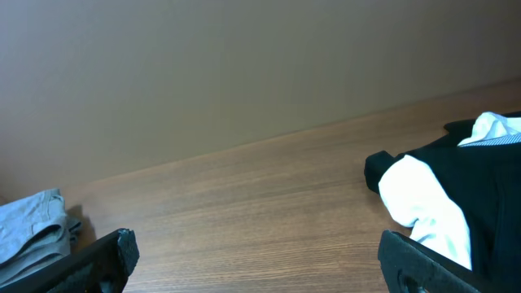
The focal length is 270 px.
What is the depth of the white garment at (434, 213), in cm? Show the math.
Physical size ≈ 5.3 cm
Edges: (411, 231), (452, 201)
Apparent size = √((452 − 411)² + (231 − 201)²) = 51 px
Distance from the camera = focal length × physical size ÷ apparent size = 270 × 5.3 ÷ 51 = 28.1 cm
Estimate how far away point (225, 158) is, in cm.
62.2
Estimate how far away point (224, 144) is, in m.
0.664
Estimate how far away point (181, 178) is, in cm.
60.0
